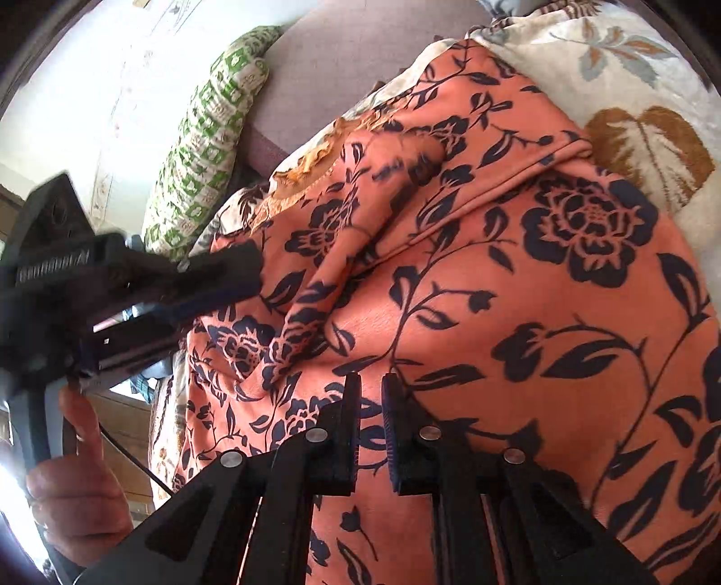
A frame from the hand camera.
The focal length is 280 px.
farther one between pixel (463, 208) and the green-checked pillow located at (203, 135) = green-checked pillow located at (203, 135)
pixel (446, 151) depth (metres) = 0.16
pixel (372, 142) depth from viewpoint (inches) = 8
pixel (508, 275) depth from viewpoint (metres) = 0.12
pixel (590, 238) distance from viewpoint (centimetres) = 9
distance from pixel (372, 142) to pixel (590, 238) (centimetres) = 18
